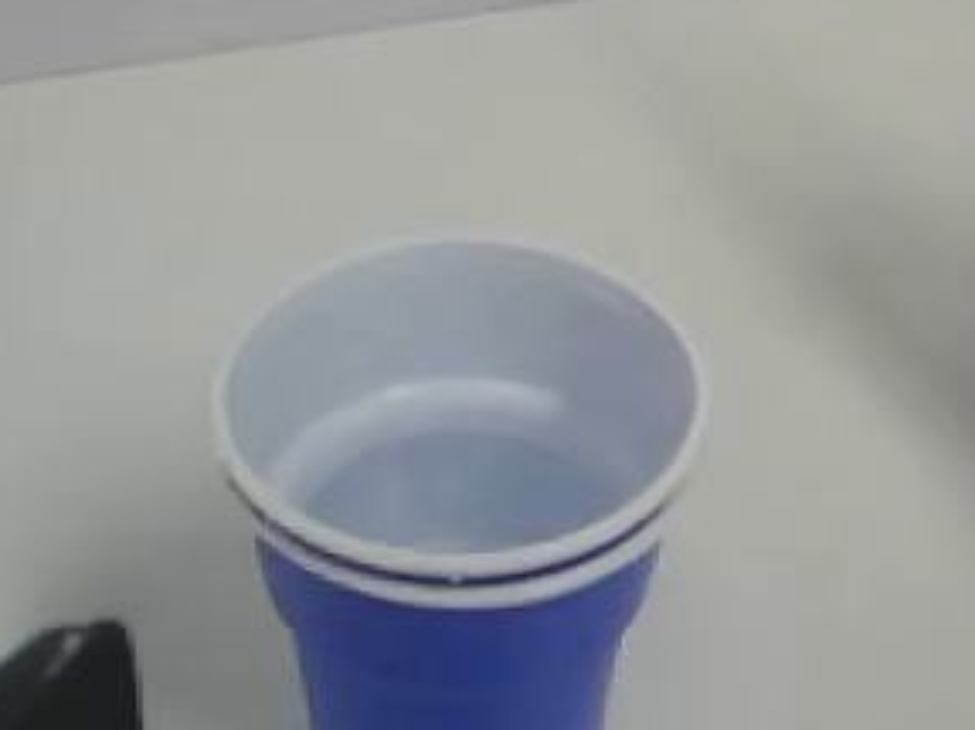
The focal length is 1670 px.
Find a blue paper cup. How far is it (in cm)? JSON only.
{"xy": [460, 426], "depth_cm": 27.9}
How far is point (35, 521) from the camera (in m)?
0.334
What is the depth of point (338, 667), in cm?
24.2
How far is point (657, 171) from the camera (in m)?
0.444
